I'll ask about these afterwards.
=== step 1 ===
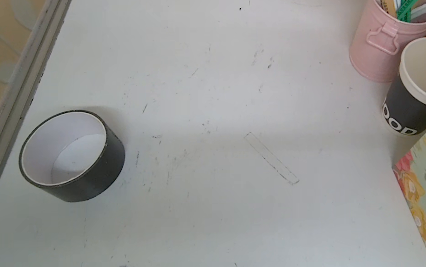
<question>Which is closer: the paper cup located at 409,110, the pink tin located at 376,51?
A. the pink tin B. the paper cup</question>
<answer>B</answer>
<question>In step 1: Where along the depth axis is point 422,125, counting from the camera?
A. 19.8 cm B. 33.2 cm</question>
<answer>B</answer>
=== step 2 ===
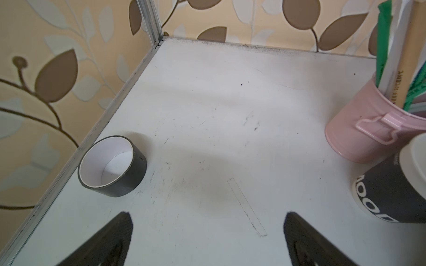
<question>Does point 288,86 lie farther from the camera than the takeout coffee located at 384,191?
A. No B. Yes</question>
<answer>B</answer>
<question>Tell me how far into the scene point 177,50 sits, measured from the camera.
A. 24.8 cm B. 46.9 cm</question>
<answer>B</answer>
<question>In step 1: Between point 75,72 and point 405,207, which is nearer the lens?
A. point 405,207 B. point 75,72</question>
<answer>A</answer>
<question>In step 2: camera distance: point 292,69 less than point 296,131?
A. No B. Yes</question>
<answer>A</answer>
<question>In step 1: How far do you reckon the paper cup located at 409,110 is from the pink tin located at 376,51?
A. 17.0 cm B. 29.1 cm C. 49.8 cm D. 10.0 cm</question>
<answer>D</answer>
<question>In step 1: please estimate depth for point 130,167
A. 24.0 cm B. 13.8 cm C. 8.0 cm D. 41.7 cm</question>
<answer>D</answer>
